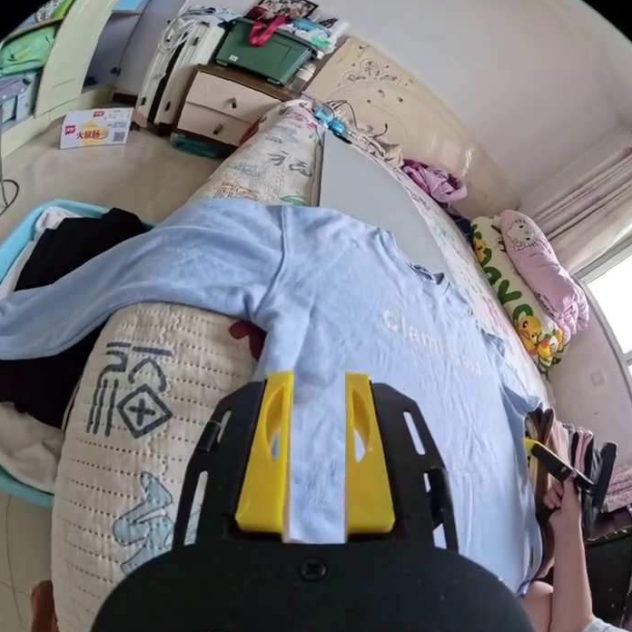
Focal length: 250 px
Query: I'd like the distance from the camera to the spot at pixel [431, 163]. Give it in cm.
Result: 170.4 cm
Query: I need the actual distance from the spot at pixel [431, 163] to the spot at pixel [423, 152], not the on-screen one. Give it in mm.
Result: 110 mm
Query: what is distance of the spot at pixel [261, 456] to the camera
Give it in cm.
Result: 7.1 cm
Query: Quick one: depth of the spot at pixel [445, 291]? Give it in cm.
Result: 51.9 cm
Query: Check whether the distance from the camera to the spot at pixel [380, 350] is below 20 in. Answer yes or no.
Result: Yes
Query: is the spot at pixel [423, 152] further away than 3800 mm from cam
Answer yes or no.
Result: No
